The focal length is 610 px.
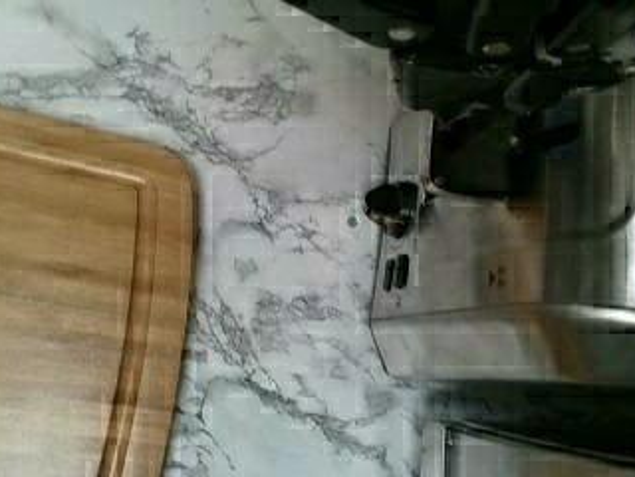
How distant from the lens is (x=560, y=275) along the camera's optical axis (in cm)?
17.8

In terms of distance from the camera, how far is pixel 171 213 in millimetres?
299

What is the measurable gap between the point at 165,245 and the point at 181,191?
27 mm

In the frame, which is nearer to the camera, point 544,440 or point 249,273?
point 544,440

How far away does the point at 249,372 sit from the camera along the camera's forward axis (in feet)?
1.02

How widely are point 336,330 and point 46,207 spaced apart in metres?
0.15

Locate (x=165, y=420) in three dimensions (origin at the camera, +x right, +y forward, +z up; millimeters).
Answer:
(-69, 284, -82)

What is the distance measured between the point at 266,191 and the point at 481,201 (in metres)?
0.15

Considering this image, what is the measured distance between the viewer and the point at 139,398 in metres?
0.28

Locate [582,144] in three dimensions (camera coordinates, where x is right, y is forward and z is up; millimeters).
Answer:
(79, 179, 28)

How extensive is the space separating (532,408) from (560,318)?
19.1 centimetres

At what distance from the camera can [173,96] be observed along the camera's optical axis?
32.7 cm

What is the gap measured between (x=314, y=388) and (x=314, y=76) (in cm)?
17.1

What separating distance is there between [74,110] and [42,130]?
0.089 feet

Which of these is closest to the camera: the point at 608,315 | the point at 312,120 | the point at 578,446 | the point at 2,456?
the point at 608,315

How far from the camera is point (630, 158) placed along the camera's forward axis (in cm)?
17.2

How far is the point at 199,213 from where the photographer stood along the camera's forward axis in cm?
32.0

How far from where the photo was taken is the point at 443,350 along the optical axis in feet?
0.78

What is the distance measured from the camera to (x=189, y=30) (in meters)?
0.34

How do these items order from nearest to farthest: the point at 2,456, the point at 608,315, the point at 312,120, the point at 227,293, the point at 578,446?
the point at 608,315, the point at 578,446, the point at 2,456, the point at 227,293, the point at 312,120

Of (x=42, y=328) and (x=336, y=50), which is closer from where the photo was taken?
(x=42, y=328)

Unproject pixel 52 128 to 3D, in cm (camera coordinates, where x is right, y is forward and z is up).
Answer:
(-12.2, 29.3, 5.1)

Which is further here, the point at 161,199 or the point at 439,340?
the point at 161,199
